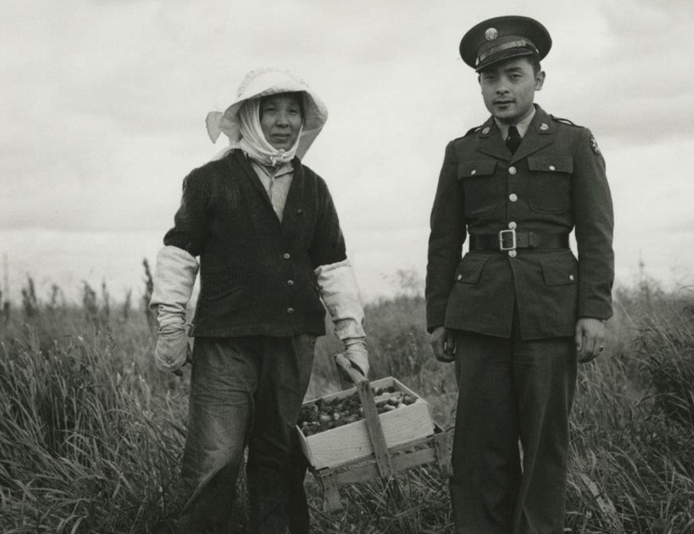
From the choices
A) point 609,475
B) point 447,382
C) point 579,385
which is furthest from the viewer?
point 447,382

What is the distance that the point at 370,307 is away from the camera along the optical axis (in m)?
9.82

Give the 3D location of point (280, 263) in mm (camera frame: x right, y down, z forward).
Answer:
(-281, -13, 3765)

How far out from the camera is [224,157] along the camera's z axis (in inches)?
151

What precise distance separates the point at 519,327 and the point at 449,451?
2.00 ft

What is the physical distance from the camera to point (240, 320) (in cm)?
369

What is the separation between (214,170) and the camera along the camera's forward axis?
3.77 meters

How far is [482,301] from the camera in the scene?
150 inches

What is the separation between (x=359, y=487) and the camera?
14.6 feet

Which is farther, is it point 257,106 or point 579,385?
point 579,385

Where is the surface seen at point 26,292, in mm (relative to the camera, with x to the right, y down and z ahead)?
(-2872, 230, 8007)

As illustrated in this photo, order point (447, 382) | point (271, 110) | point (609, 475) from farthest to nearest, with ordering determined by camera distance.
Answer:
1. point (447, 382)
2. point (609, 475)
3. point (271, 110)

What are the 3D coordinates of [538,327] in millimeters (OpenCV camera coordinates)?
(801, 254, 3732)

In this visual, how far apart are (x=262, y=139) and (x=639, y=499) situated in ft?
8.36

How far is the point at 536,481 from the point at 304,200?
5.20 ft

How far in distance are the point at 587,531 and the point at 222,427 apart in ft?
5.96

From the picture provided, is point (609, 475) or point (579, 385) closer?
point (609, 475)

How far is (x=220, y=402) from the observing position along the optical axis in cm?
370

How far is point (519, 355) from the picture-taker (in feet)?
12.5

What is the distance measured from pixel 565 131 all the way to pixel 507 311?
2.74 ft

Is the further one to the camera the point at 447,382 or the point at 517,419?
the point at 447,382

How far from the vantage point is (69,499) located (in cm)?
397

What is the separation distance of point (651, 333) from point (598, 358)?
3.46 feet
